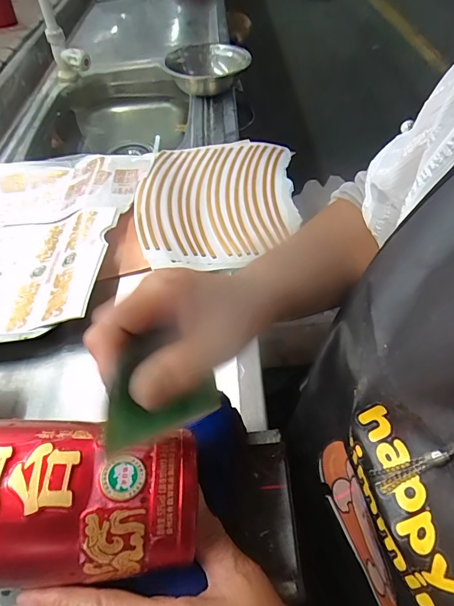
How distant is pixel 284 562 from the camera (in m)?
0.259

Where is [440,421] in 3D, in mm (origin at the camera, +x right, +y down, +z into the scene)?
(106, 59, 194)

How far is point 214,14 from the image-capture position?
98.5 centimetres

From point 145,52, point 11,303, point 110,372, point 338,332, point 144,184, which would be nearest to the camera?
point 110,372

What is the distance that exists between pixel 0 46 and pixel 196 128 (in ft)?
3.030

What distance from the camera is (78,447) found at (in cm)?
21.1

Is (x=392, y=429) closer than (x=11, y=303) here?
Yes

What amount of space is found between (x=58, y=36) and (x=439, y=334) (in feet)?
3.266

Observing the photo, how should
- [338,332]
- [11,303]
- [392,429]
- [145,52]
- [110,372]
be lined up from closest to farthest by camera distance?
[110,372] → [392,429] → [338,332] → [11,303] → [145,52]

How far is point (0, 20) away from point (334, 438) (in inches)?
64.94

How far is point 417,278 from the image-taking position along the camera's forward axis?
0.212 metres

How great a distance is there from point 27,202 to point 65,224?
0.390 ft

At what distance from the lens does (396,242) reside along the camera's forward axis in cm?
25.1

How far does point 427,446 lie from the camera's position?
0.202 m

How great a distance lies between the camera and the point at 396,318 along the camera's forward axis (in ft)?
0.704

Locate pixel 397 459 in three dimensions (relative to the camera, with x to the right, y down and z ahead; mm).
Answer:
(93, 85, 212)

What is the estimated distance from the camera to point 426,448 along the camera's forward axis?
7.96 inches

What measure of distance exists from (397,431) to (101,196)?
18.19 inches

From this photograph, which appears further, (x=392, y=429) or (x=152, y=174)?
(x=152, y=174)

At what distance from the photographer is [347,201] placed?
1.158 ft

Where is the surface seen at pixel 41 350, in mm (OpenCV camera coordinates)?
(-193, 50, 405)

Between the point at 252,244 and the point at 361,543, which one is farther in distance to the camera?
the point at 252,244

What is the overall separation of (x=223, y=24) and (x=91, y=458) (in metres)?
1.104
